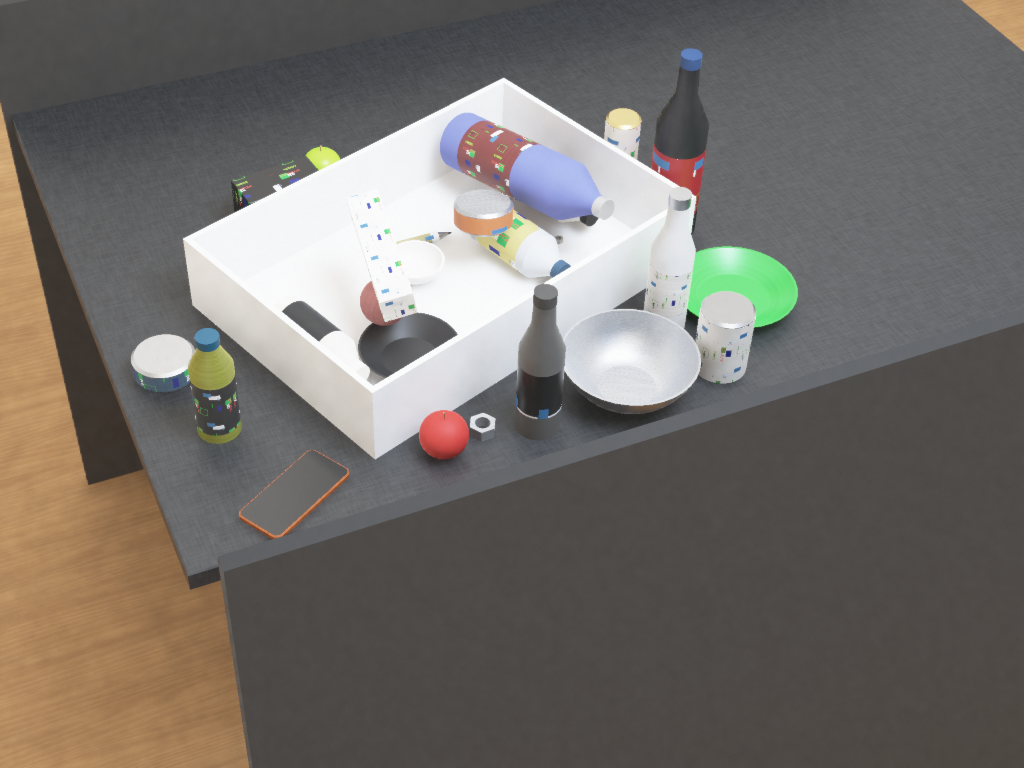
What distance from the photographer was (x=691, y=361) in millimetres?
2127

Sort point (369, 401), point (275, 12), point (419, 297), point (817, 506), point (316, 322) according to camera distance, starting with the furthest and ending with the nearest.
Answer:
point (275, 12) → point (419, 297) → point (316, 322) → point (369, 401) → point (817, 506)

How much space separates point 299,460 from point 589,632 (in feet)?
1.510

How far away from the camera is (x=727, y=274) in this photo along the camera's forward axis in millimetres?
2322

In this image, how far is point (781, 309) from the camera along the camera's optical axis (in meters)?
2.250

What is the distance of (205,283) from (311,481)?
356 mm

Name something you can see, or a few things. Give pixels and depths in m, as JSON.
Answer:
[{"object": "bowl", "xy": [630, 360], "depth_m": 2.180}, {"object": "bottle", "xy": [526, 249], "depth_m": 2.256}]

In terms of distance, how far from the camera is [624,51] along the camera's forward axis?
275.0 cm

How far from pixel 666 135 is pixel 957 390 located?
65.5cm

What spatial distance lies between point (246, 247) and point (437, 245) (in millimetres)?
286

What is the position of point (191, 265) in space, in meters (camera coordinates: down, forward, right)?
(-0.163, 2.179, -0.440)

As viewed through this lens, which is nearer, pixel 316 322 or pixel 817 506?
pixel 817 506

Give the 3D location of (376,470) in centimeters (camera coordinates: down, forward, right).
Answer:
(11.0, 202.6, -17.3)

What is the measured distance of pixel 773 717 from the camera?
2.137 m

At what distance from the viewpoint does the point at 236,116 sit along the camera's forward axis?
2.574m

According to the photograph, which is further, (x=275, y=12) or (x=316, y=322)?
(x=275, y=12)

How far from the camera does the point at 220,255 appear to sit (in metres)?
2.215

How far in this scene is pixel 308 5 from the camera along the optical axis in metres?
2.654
